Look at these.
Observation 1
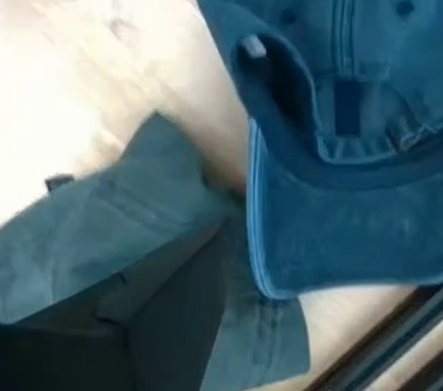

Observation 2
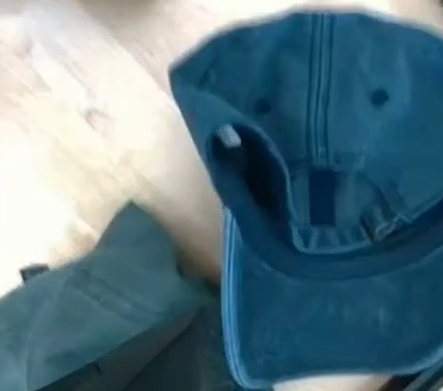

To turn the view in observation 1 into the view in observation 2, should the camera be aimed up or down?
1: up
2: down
1
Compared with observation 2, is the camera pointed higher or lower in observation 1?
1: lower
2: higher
1
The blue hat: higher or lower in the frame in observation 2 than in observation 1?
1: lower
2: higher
1
